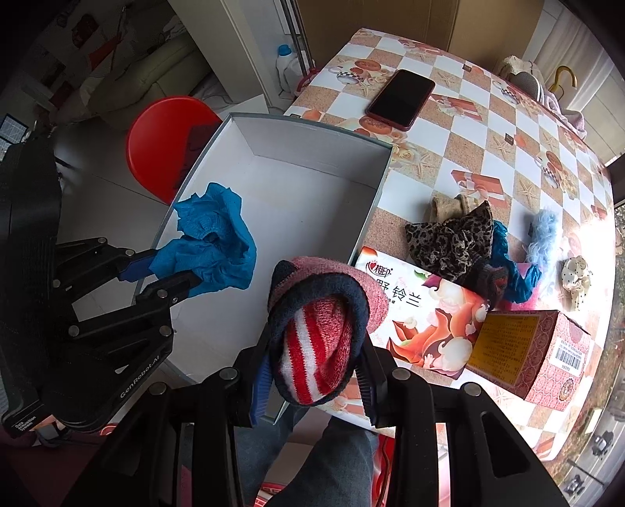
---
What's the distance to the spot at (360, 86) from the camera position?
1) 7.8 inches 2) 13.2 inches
2
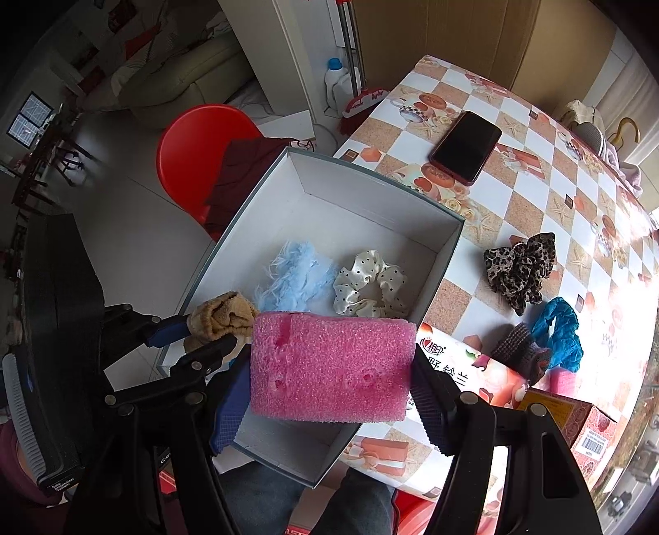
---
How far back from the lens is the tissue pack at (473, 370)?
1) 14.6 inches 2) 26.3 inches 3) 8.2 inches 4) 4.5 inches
3
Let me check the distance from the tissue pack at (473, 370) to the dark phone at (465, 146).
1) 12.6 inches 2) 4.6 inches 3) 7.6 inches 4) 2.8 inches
1
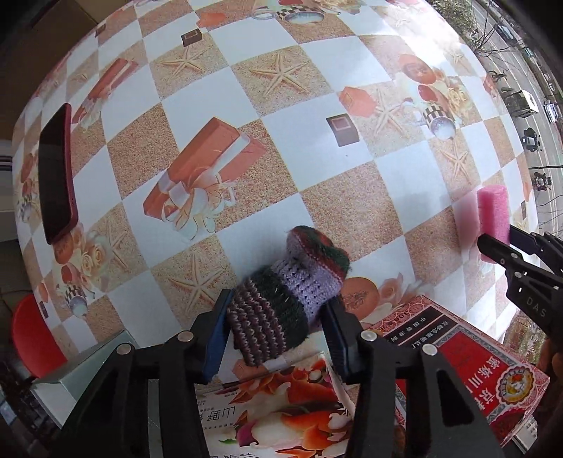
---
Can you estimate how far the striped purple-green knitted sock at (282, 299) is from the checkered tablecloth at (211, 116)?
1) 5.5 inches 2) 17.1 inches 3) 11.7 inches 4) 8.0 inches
1
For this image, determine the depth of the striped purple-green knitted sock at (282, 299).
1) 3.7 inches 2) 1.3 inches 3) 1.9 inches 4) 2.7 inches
1
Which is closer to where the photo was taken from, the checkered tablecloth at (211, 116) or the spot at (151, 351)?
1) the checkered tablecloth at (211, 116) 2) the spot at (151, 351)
2
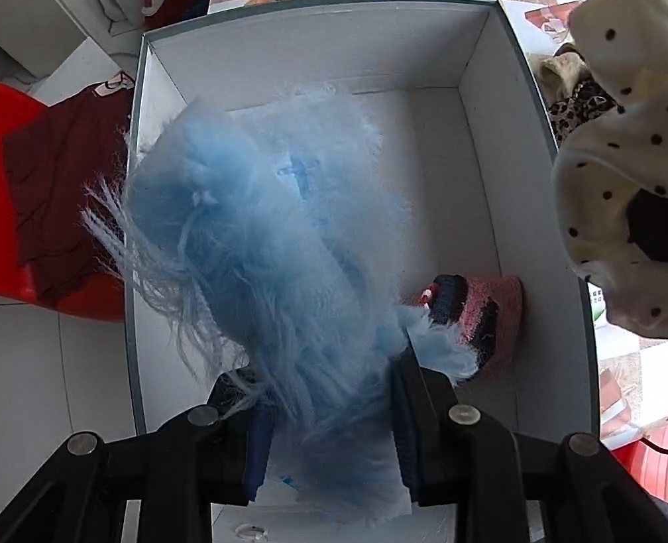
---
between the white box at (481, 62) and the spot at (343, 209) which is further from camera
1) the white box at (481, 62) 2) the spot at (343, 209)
1
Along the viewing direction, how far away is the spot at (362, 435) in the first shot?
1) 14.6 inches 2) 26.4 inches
1
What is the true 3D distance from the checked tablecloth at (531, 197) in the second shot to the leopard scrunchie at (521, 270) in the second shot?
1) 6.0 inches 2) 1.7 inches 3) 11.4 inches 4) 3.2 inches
1
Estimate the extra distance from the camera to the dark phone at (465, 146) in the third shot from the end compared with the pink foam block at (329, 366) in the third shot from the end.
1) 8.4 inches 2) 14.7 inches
1
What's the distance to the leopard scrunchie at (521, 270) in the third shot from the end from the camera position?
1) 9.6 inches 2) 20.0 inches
1
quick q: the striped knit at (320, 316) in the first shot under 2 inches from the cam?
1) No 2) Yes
1
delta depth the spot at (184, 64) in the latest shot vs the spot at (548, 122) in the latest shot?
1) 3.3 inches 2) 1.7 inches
2
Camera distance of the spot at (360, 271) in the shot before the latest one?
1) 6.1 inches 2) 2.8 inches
1
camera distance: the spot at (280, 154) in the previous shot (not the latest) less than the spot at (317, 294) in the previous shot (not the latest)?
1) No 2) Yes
1
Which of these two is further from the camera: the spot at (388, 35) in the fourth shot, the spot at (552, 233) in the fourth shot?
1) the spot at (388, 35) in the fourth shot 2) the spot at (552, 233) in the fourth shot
1
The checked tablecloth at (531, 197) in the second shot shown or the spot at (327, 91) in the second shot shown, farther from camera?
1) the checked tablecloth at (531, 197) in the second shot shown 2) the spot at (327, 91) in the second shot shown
2
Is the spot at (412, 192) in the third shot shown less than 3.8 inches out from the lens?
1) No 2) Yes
1
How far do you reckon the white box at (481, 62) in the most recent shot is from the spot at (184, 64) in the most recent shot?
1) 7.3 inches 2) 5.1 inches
1
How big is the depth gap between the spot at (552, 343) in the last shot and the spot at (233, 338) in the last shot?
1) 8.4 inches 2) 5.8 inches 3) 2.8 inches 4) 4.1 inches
4
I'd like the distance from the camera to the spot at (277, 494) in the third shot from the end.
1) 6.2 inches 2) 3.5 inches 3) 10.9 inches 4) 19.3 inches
3
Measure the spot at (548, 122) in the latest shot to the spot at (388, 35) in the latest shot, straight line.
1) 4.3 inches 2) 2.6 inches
1
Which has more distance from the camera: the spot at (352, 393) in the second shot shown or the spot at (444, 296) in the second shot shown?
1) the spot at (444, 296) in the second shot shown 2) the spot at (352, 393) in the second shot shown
1
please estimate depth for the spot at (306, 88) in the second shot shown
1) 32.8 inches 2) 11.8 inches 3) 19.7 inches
1
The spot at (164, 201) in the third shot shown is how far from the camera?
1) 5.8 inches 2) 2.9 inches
1
